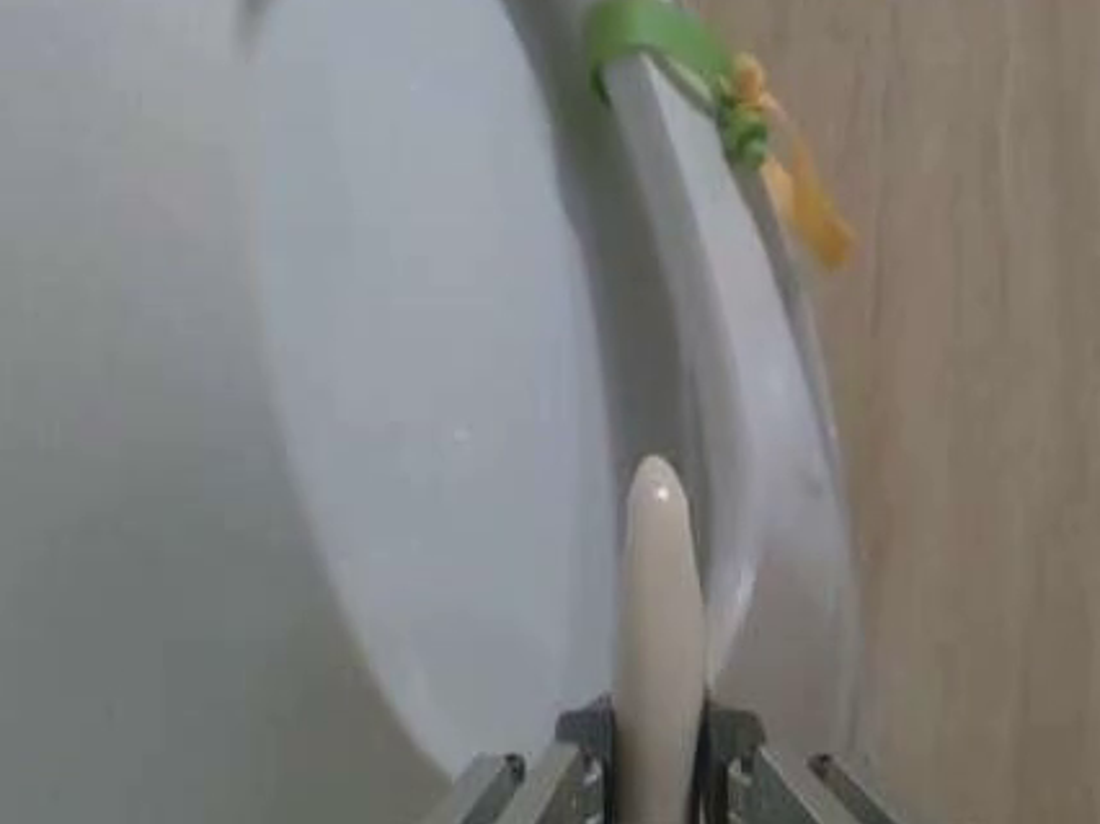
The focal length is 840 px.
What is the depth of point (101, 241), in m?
0.143
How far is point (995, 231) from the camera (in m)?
0.707
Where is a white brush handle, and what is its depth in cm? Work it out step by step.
Location: (664, 649)
Edge pixels: (623, 643), (705, 647)
Size in the image = sqrt((705 - 623)^2 + (647 - 643)^2) = 82 px
Real size: about 1.8 cm
Depth = focal length * real size / size in the image = 840 * 1.8 / 82 = 18.4 cm
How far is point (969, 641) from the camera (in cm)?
63.8
